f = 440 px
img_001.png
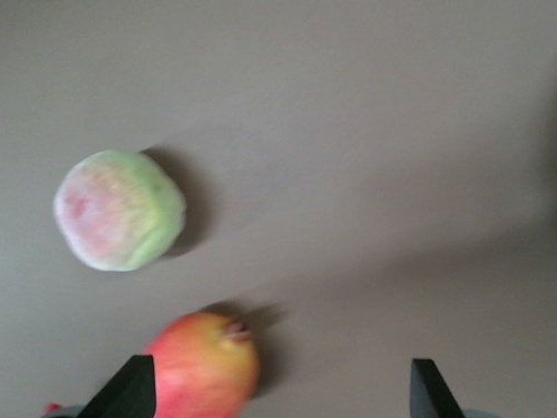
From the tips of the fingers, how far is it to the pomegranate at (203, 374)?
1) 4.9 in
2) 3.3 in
1)
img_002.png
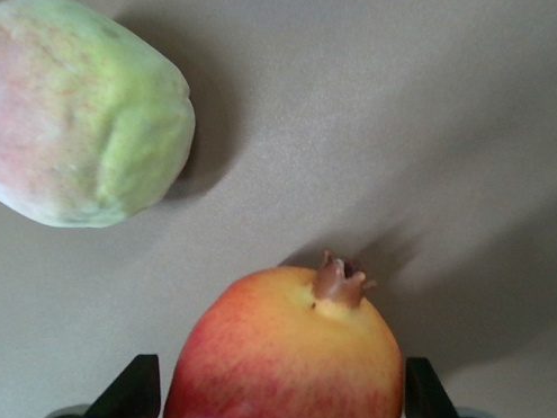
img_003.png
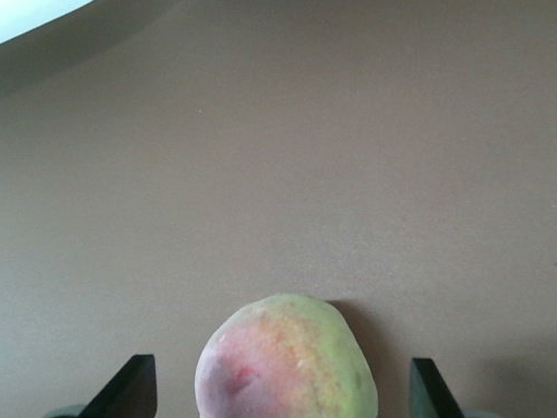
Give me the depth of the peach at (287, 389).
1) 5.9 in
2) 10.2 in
1)
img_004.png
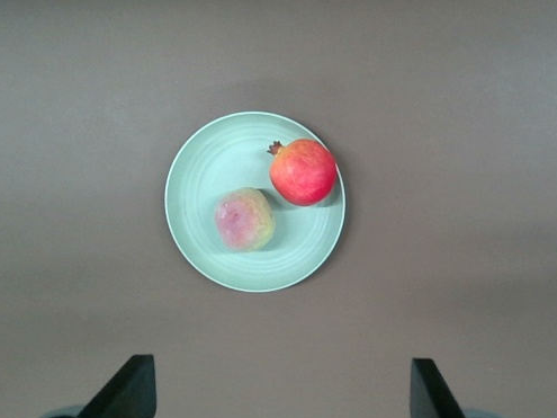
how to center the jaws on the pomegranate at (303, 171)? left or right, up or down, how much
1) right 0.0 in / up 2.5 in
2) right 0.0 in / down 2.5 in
1)
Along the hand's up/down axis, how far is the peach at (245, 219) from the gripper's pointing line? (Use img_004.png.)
Up 0.3 in
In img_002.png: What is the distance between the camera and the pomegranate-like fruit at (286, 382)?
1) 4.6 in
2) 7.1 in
1)
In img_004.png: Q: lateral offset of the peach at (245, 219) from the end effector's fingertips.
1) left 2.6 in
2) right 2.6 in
1)
